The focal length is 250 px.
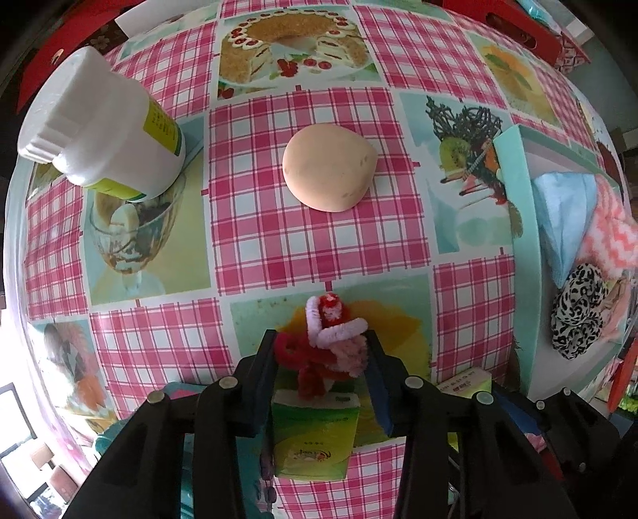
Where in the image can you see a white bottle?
(108, 128)

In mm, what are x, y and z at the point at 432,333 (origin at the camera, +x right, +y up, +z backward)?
(69, -35, -134)

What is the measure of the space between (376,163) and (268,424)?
153 mm

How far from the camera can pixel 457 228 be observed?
132 mm

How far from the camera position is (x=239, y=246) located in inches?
5.08

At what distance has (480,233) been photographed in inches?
5.23

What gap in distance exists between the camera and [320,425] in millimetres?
112

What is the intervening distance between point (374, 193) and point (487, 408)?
0.12 metres

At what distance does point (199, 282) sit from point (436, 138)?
17.3 centimetres

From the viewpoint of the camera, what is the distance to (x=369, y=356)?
0.10m

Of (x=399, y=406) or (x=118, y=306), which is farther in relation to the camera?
(x=118, y=306)

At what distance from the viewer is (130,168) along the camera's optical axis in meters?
0.08

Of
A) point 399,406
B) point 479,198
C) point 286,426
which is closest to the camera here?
point 399,406

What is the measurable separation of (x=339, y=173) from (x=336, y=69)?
0.301 feet

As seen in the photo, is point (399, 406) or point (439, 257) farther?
point (439, 257)

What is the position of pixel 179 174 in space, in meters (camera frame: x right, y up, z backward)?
(-0.087, 0.063, -0.127)

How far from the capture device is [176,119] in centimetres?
12.4

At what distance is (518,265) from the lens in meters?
0.13
